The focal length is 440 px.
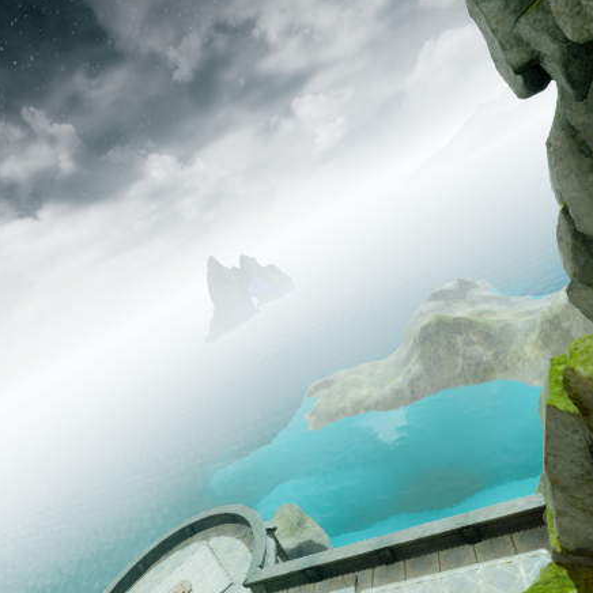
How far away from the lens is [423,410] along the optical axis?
52094 millimetres

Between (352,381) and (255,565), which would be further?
(352,381)

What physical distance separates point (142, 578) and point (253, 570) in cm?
1111

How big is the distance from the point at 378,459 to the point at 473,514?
34.9 m

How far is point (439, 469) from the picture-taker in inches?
1818

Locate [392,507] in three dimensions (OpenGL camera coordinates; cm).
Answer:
(961, -2149, -4443)

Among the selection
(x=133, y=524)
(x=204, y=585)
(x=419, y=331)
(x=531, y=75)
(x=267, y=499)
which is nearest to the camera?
(x=531, y=75)

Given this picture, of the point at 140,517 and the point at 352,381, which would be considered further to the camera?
the point at 140,517

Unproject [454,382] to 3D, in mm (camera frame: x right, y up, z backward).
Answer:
(18357, -10137, -51579)

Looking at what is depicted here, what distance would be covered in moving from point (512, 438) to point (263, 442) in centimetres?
4703

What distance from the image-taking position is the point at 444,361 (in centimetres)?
5300

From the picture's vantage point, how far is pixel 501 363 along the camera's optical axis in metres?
48.9

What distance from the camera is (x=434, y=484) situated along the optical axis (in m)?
45.7

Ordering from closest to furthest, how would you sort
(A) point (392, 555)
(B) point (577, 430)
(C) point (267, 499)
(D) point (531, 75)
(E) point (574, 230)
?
(D) point (531, 75)
(E) point (574, 230)
(B) point (577, 430)
(A) point (392, 555)
(C) point (267, 499)

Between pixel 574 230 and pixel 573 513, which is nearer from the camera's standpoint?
pixel 574 230

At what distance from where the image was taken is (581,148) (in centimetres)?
1007

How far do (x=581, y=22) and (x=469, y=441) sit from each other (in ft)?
149

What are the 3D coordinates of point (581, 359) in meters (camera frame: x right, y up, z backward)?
(8.88, -2.00, -14.01)

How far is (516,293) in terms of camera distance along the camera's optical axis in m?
78.5

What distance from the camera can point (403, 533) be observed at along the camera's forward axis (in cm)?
1898

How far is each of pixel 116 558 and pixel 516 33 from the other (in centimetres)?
8594

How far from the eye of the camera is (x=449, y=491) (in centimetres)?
4421

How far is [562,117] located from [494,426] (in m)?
40.8
